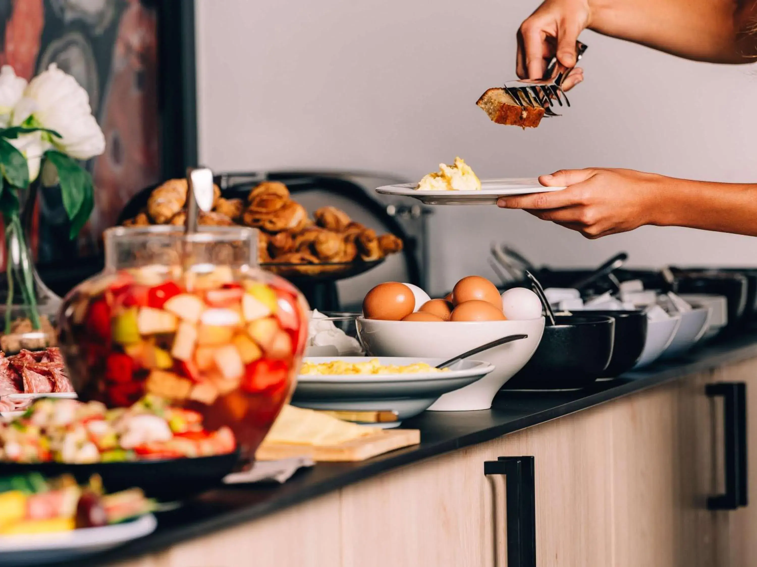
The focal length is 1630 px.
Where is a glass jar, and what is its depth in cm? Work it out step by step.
Pixel: (186, 328)
Endpoints: (68, 294), (300, 362)
Apparent span = sqrt((300 - 68)^2 + (362 - 294)^2) = 242 px
Actual span: about 22.3 cm
Distance = focal length * actual span / apparent span = 1630 * 22.3 / 242 = 150.2 cm
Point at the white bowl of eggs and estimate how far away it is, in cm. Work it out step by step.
Pixel: (455, 330)
Endpoints: (358, 318), (538, 342)
Apparent span = sqrt((538 - 358)^2 + (342 - 318)^2) = 182 px
Actual span: about 22.5 cm
Distance = focal length * actual span / apparent span = 1630 * 22.5 / 182 = 201.5 cm
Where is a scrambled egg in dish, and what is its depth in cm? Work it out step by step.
Pixel: (365, 367)
Endpoints: (301, 369), (448, 369)
Apparent span = 448 - 301 = 147 px
Actual span: about 16.6 cm
Distance = focal length * actual span / apparent span = 1630 * 16.6 / 147 = 184.1 cm
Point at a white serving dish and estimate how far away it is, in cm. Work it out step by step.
Pixel: (384, 386)
Endpoints: (294, 394), (493, 370)
Apparent span = sqrt((493 - 294)^2 + (394 - 370)^2) = 200 px
Actual span: about 22.0 cm
Distance = focal length * actual span / apparent span = 1630 * 22.0 / 200 = 179.3 cm
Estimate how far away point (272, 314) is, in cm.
150.1
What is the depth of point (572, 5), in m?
2.783
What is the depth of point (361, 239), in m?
3.054
